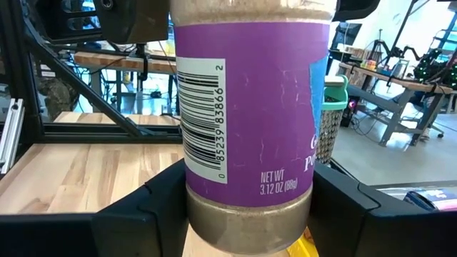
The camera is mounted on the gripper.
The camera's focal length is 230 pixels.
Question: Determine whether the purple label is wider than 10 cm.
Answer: No.

